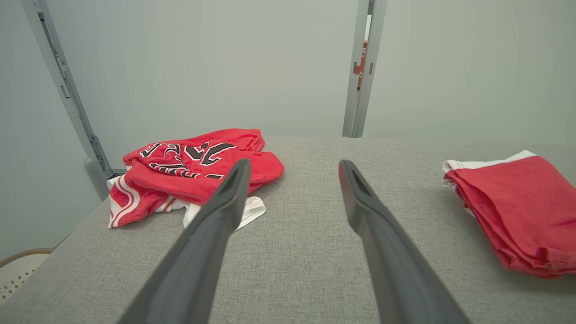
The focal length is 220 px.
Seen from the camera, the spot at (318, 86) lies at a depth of 732mm.
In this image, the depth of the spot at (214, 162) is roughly 341mm.
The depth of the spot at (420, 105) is 753mm.
